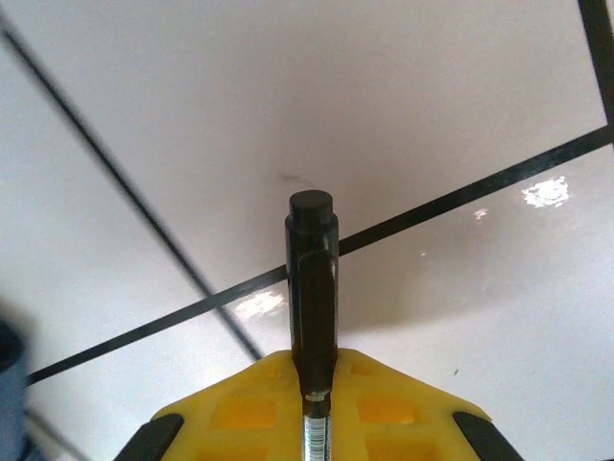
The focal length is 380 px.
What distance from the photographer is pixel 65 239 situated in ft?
0.330

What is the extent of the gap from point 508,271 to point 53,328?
0.132 m

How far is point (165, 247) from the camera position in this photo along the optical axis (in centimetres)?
9.8

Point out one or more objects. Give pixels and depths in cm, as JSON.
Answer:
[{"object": "black pen", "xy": [311, 279], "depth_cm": 7.1}]

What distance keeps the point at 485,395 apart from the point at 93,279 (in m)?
0.116

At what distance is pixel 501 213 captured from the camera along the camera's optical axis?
0.269 ft

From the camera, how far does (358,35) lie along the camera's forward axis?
70mm

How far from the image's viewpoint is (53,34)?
3.03 inches

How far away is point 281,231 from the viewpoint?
0.298ft

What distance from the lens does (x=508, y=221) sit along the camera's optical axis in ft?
0.270

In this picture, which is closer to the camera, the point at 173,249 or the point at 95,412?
the point at 173,249

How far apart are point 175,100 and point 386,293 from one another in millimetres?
66

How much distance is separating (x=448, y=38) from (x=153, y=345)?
0.110m

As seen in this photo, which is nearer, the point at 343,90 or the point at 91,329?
the point at 343,90

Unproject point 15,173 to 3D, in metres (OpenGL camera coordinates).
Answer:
(-0.072, 0.015, -0.093)

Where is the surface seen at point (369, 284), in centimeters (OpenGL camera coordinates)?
(1.6, -1.2, -9.5)

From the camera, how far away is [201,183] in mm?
88

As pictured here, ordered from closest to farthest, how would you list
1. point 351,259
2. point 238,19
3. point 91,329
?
point 238,19, point 351,259, point 91,329
